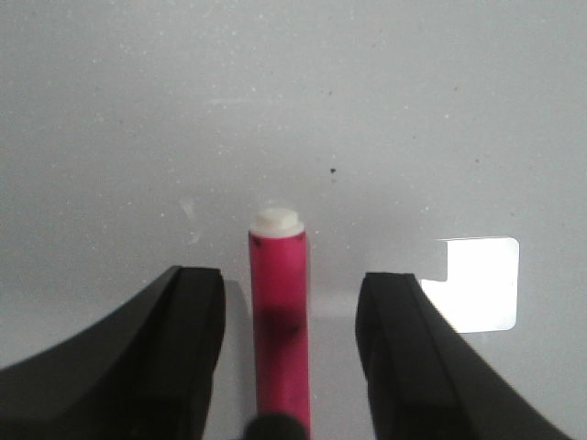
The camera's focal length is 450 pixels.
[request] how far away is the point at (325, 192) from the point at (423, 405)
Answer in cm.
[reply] I get 7.0 cm.
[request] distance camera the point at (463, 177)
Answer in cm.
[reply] Around 13.1 cm.
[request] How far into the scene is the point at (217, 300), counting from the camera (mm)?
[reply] Close to 107 mm.
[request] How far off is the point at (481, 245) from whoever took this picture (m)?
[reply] Roughly 0.134 m.
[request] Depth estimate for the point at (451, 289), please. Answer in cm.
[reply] Its depth is about 13.6 cm.
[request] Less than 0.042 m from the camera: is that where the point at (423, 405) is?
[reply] No.
